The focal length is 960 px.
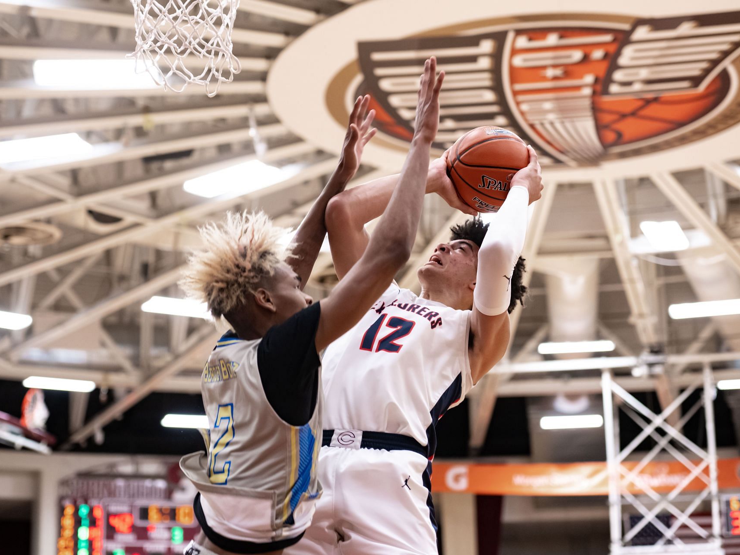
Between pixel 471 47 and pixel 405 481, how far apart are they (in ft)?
18.4

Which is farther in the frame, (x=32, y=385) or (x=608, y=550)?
(x=608, y=550)

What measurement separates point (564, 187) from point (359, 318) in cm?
1134

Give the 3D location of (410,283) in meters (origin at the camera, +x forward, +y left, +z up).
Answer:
(14.32, -0.61, -0.09)

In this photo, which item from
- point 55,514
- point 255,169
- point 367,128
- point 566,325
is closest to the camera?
point 367,128

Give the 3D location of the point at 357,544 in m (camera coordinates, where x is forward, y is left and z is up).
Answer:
(3.23, 0.04, -0.90)

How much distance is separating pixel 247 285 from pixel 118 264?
13562 millimetres

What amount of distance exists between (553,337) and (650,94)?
808 centimetres

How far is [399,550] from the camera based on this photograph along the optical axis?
3243 mm

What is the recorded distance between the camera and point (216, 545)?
9.41ft

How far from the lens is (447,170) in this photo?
4.01m

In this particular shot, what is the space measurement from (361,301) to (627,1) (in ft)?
18.0

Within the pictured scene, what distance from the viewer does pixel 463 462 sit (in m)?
19.8

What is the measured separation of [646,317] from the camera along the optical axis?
15.1m

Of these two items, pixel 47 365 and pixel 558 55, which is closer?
pixel 558 55

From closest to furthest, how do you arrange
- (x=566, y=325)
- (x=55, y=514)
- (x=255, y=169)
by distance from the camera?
(x=255, y=169) → (x=566, y=325) → (x=55, y=514)

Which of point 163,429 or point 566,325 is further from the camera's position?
point 163,429

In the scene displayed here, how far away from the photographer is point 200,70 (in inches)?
354

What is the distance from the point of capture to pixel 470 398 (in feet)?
66.1

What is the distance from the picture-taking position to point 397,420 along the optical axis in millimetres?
3409

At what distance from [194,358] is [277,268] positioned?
14926 millimetres

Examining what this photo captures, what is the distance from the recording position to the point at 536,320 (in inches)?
734

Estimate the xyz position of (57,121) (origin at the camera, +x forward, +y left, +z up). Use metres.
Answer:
(9.14, 2.97, 1.48)
